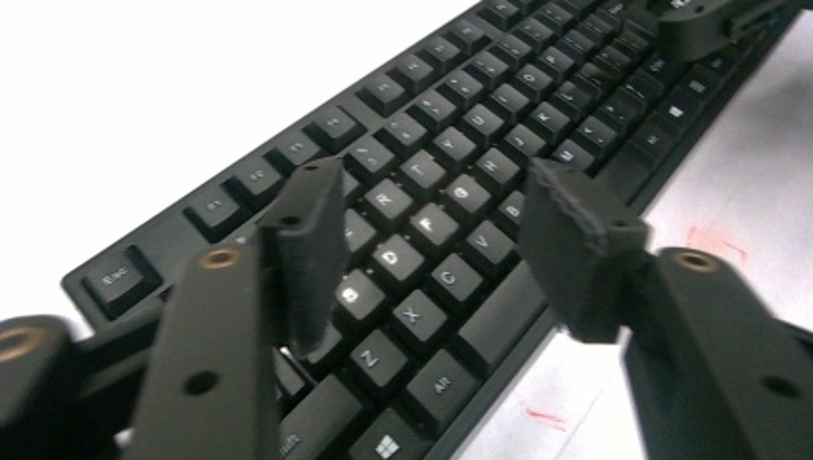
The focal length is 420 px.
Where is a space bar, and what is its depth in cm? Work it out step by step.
Location: (489, 334)
Endpoints: (485, 303), (520, 333)
Size in pixels = √((520 − 485)² + (333 − 303)²) = 46 px
Physical size ≈ 1.5 cm
Depth = focal length × physical size ÷ size in pixels = 420 × 1.5 ÷ 46 = 13.7 cm
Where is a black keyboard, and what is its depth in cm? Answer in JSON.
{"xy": [539, 79], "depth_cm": 19.0}
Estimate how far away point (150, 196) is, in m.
0.169
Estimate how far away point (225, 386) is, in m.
0.053
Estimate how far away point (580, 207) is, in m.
0.087
